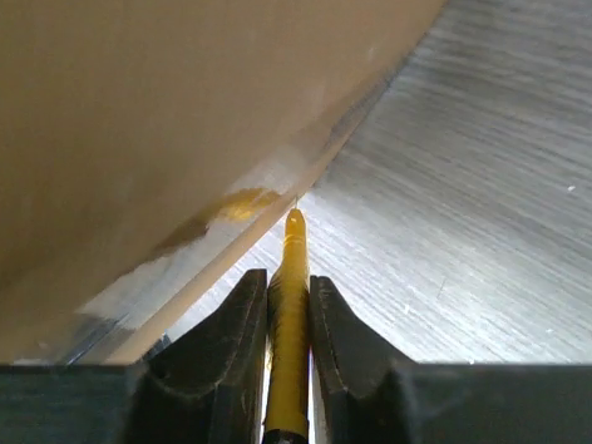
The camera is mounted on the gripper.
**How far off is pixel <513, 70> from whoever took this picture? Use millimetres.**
162 millimetres

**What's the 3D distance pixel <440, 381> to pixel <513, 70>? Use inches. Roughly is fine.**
6 inches

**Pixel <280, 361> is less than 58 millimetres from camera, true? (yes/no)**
no

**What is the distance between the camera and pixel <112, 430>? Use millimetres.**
32 millimetres

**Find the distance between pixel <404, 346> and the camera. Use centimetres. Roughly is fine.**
22 centimetres

